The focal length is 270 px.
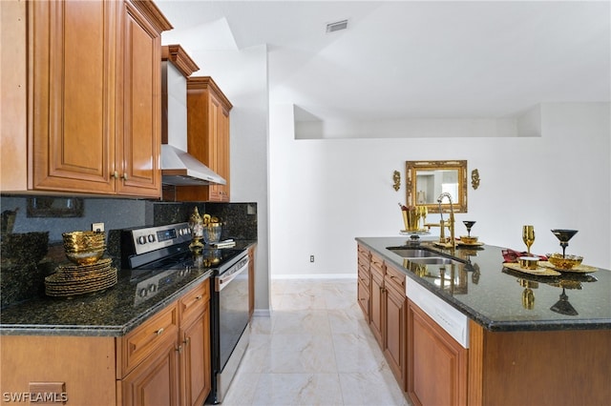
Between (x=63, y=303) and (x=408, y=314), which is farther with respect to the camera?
(x=408, y=314)

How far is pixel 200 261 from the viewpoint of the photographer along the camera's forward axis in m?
1.87

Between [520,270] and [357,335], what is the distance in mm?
1617

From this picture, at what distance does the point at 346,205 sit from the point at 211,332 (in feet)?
11.1

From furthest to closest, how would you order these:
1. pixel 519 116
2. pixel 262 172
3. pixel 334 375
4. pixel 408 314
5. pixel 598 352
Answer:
pixel 519 116, pixel 262 172, pixel 334 375, pixel 408 314, pixel 598 352

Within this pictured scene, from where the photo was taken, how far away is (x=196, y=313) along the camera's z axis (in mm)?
1478

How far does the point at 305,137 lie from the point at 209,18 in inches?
111

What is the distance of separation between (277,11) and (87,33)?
1.90 metres

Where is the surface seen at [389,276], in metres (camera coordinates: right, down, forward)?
(0.60, 0.53, 1.94)

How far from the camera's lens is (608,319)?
857mm

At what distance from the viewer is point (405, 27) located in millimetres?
2787

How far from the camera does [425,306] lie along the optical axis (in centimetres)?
135

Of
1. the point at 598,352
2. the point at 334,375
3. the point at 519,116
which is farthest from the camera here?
the point at 519,116

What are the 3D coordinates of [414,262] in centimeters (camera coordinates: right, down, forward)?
(69, 38, 171)

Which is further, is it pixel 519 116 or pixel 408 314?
pixel 519 116

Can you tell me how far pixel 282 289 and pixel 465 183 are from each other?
3583mm

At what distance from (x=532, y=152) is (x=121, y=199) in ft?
19.5

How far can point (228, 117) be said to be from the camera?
3107 mm

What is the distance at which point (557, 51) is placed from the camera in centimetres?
332

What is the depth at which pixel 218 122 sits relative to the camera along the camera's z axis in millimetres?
2752

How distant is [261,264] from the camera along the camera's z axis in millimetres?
3066

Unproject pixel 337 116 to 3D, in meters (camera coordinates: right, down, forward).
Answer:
(0.59, -1.59, 4.99)

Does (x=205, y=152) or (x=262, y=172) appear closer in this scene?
(x=205, y=152)
